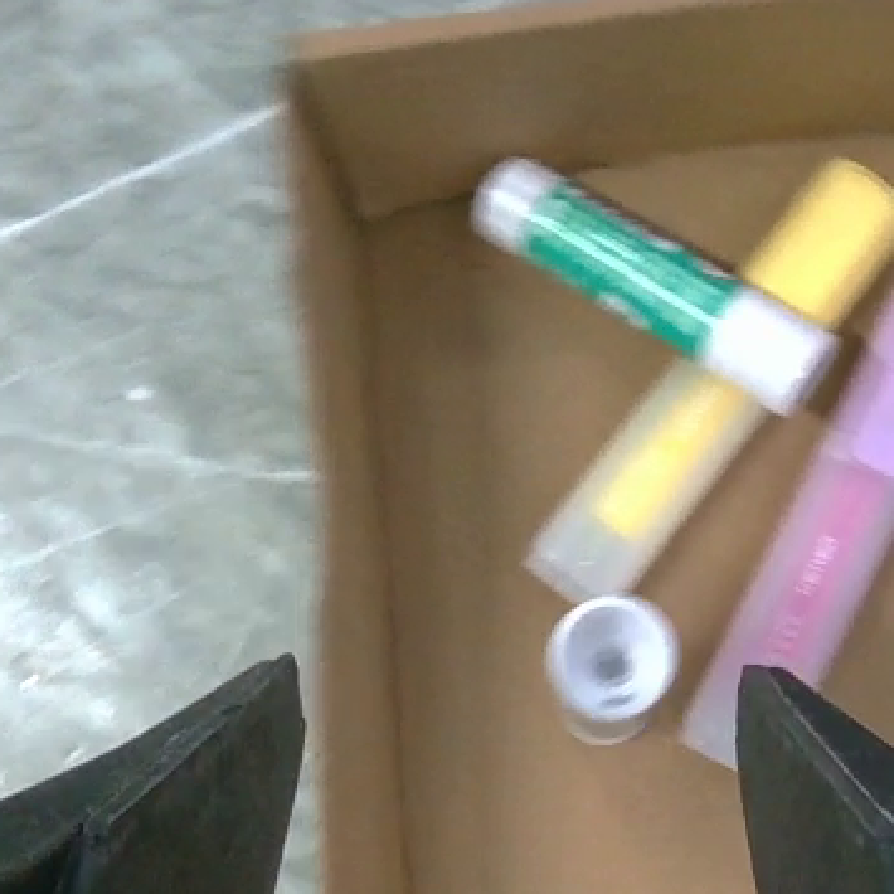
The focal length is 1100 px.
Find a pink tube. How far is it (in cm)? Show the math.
Pixel: (847, 512)
Opposite edges: (790, 505), (887, 553)
Size in pixels = √((887 − 790)² + (553 − 505)²) = 108 px
True size ≈ 2.4 cm
Depth = focal length × true size ÷ size in pixels = 1100 × 2.4 ÷ 108 = 24.4 cm
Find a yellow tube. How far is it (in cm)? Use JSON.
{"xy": [661, 474], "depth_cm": 24.2}
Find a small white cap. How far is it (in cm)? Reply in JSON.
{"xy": [610, 661], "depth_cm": 22.6}
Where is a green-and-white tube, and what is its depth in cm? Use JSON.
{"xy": [645, 280], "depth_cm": 22.8}
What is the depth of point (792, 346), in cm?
22.0
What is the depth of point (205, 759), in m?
0.110
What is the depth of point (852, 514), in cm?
24.1
